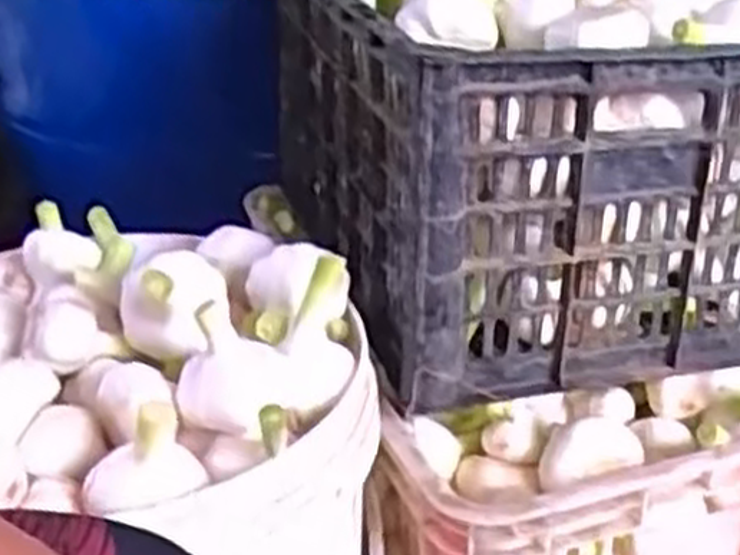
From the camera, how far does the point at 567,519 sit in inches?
25.66

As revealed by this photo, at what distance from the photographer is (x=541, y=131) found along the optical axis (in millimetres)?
668

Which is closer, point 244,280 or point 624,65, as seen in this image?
point 624,65

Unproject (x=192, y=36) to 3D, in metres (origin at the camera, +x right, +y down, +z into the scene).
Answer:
(-0.165, -0.226, 1.085)

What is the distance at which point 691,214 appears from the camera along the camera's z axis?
70.5cm

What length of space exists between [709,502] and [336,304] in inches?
11.07

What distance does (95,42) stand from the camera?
116.4cm

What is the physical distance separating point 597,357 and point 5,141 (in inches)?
27.77

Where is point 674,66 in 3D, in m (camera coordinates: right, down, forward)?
(0.180, -0.125, 0.648)

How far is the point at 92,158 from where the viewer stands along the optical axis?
1.160 m

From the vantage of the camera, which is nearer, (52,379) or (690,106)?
(52,379)

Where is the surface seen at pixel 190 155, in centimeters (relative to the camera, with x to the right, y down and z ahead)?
(-17.2, -11.7, 110.5)

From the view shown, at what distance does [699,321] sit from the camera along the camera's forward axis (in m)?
0.741

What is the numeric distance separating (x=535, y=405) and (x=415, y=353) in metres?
0.131

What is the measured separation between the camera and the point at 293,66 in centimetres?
97.0

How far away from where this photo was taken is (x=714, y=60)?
0.651 meters

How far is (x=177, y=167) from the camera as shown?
1111 millimetres

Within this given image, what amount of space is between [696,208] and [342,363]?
254mm

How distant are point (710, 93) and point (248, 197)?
49.9 centimetres

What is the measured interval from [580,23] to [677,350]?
0.226 metres
